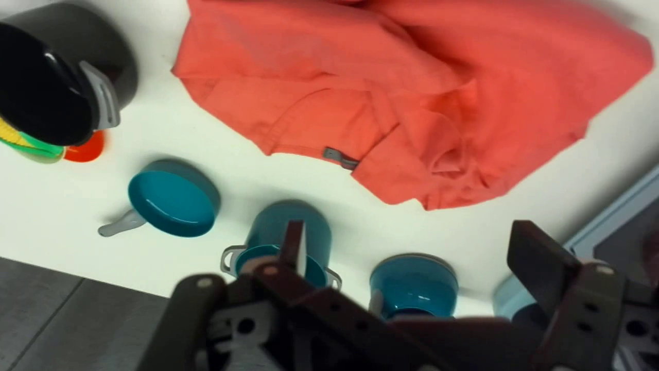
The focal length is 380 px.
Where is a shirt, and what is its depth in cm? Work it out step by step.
Pixel: (391, 97)
Edge pixels: (198, 105), (608, 105)
Span in the image = 608 − 198 = 410 px
Real span ≈ 38.3 cm
Depth = focal length × real span / span in the image = 380 × 38.3 / 410 = 35.5 cm
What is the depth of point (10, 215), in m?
0.581
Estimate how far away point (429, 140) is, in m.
0.373
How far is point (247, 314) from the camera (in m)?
0.113
